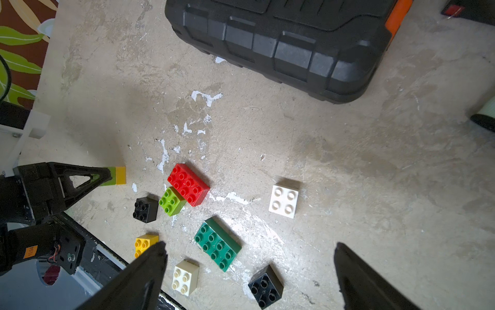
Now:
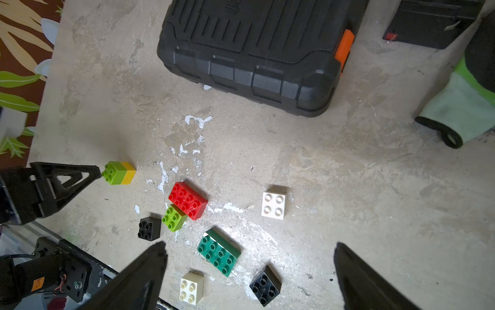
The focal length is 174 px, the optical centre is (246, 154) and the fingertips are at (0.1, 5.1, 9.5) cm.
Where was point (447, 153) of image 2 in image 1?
out of view
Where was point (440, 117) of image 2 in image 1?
out of view
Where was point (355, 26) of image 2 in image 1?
out of view
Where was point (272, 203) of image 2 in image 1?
[282, 198]
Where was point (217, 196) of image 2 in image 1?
[220, 184]
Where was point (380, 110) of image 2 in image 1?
[425, 103]
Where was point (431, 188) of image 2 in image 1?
[479, 203]
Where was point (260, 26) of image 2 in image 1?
out of view
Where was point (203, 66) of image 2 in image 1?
[217, 30]
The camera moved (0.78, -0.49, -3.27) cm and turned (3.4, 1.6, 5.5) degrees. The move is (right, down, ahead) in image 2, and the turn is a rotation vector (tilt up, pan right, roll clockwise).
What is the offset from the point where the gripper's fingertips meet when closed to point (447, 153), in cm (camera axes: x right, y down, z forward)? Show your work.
In image 1: out of view, so can't triangulate
Estimated depth ≈ 20.8 cm
Right of the camera = (x − centre x) × depth ÷ focal length = (447 − 246) × 20.8 ÷ 174 = 24.0 cm
Down from the camera = (y − centre y) × depth ÷ focal length = (153 − 154) × 20.8 ÷ 174 = -0.1 cm
From the fingertips = (right, down, depth) − fingertips = (24.0, -0.1, 20.8) − (0.1, 5.1, 9.5) = (23.9, -5.2, 11.3) cm
Would the fingertips close on that exact spot? no
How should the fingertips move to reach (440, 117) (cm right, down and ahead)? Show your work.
In image 1: out of view, so can't triangulate
Estimated depth ≈ 19.6 cm
Right of the camera ≈ 21.9 cm
Down from the camera ≈ -3.9 cm
From the fingertips = (right, down, depth) − fingertips = (21.9, -3.9, 19.6) − (0.1, 5.1, 9.5) = (21.8, -9.0, 10.1) cm
Would the fingertips close on that exact spot? no
